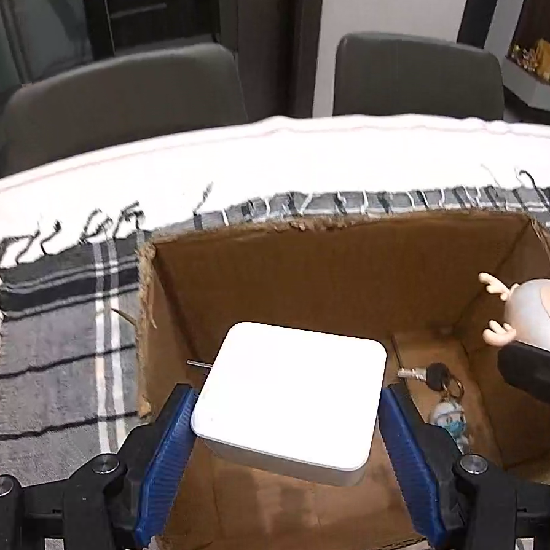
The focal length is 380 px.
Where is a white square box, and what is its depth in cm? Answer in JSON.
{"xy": [287, 400], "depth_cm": 10.6}
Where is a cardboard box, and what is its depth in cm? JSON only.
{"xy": [396, 281], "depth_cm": 23.3}
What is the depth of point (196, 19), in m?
2.343
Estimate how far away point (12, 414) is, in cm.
25.4
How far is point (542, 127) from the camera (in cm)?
59.5
